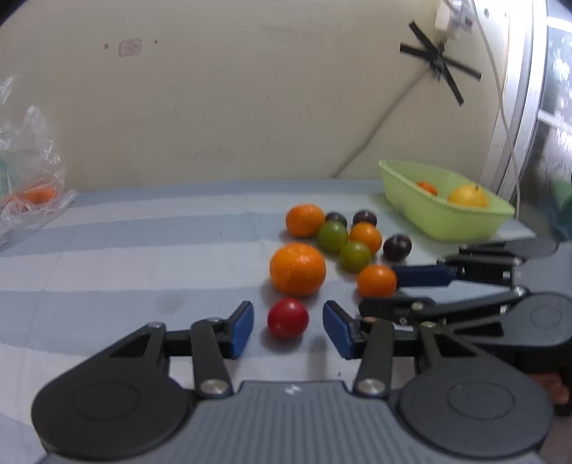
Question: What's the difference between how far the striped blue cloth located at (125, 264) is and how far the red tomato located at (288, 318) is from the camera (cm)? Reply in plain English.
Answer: The striped blue cloth located at (125, 264) is more remote from the camera than the red tomato located at (288, 318) by 5.5 centimeters.

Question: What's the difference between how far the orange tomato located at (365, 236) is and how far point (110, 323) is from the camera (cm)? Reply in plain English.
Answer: The orange tomato located at (365, 236) is more remote from the camera than point (110, 323) by 7.7 centimeters.

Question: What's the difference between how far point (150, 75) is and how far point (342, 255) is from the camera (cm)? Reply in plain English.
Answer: Point (150, 75) is more remote from the camera than point (342, 255) by 4.6 centimeters.

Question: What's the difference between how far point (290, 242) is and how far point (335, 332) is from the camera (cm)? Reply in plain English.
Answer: Point (290, 242) is more remote from the camera than point (335, 332) by 13.5 centimeters.

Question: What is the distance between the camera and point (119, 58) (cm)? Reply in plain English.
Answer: Looking through the camera, point (119, 58) is about 22.9 centimeters away.

